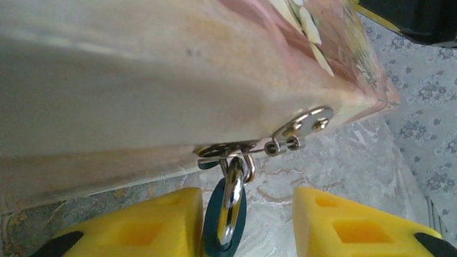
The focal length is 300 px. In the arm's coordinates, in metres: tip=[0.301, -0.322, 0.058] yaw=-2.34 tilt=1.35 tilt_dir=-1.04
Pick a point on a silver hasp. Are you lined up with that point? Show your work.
Silver hasp: pixel (300, 129)
Where the gripper would land if lowered straight down: (162, 233)
Offset right in the image ≈ -0.018 m (as if seen from straight overhead; perspective puts the point's pixel right of the landing spot)
Offset up in the image ≈ 0.002 m
Image right, in the arm's axes = (cos(yaw), sin(yaw)) = (cos(-2.34), sin(-2.34)) = (-0.696, -0.718)
Image up, in the arm's axes = (-sin(yaw), cos(yaw)) = (0.718, -0.696)
Move = offset right × image right + offset up × image up = -0.018 × (-0.696, -0.718) + 0.002 × (0.718, -0.696) = (0.014, 0.012) m
Goal = tip + move = (0.301, -0.322) + (0.014, 0.012) = (0.315, -0.310) m
Distance to move = √(0.014² + 0.012²) = 0.018 m
Lined up (within 0.02 m)? 0.018 < 0.02, so yes
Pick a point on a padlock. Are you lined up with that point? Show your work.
Padlock: pixel (226, 213)
Where the gripper would land if lowered straight down: (162, 233)
Offset right in the image ≈ -0.011 m (as if seen from straight overhead; perspective puts the point's pixel right of the landing spot)
Offset up in the image ≈ -0.008 m (as if seen from straight overhead; perspective puts the point's pixel above the landing spot)
Image right, in the arm's axes = (cos(yaw), sin(yaw)) = (cos(-2.34), sin(-2.34)) = (-0.696, -0.718)
Image up, in the arm's axes = (-sin(yaw), cos(yaw)) = (0.718, -0.696)
Move = offset right × image right + offset up × image up = -0.011 × (-0.696, -0.718) + (-0.008) × (0.718, -0.696) = (0.002, 0.013) m
Goal = tip + move = (0.301, -0.322) + (0.002, 0.013) = (0.303, -0.309) m
Distance to move = √(0.002² + 0.013²) = 0.013 m
Lined up (within 0.02 m)? 0.013 < 0.02, so yes
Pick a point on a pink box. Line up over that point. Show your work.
Pink box: pixel (149, 23)
Where the gripper would land if lowered straight down: (162, 233)
Offset right in the image ≈ -0.062 m
Offset up in the image ≈ -0.010 m (as if seen from straight overhead; perspective puts the point's pixel above the landing spot)
Image right, in the arm's axes = (cos(yaw), sin(yaw)) = (cos(-2.34), sin(-2.34)) = (-0.696, -0.718)
Image up, in the arm's axes = (-sin(yaw), cos(yaw)) = (0.718, -0.696)
Move = offset right × image right + offset up × image up = -0.062 × (-0.696, -0.718) + (-0.010) × (0.718, -0.696) = (0.036, 0.051) m
Goal = tip + move = (0.301, -0.322) + (0.036, 0.051) = (0.337, -0.271) m
Distance to move = √(0.036² + 0.051²) = 0.062 m
Already lined up (within 0.02 m)? 0.062 ≥ 0.02, so no
